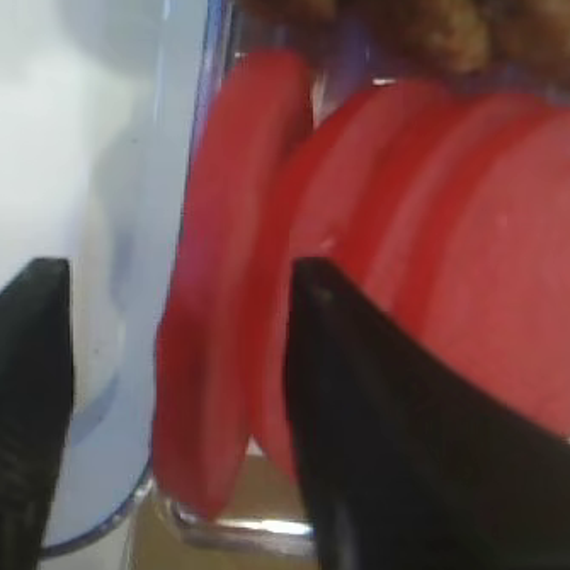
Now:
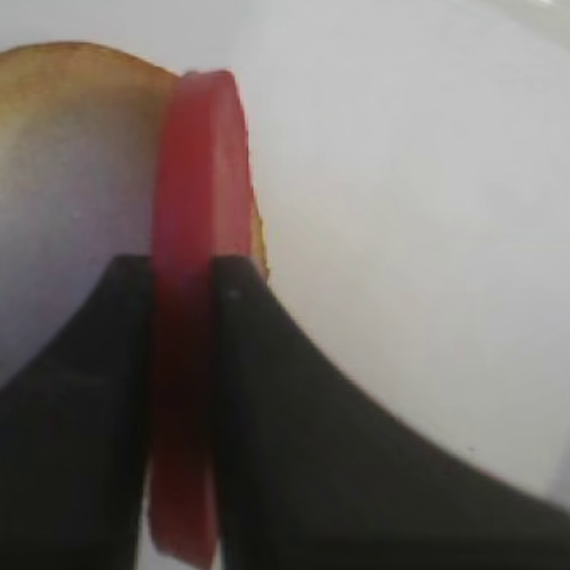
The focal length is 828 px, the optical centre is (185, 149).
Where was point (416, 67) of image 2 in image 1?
out of view
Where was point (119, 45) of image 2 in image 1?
out of view
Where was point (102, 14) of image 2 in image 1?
out of view
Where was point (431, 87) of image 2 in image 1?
out of view
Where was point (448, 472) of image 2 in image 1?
on the gripper
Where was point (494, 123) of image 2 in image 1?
out of view
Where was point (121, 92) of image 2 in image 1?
out of view
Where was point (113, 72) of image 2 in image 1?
out of view
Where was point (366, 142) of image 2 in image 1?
out of view
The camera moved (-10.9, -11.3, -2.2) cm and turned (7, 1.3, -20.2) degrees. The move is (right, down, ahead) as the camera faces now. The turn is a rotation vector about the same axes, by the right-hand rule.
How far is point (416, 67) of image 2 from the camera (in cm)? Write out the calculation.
Match in image 1: out of view, so can't triangulate
Depth: about 20.2 cm
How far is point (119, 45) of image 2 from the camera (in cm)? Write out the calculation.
Match in image 1: out of view, so can't triangulate
Depth: about 19.8 cm
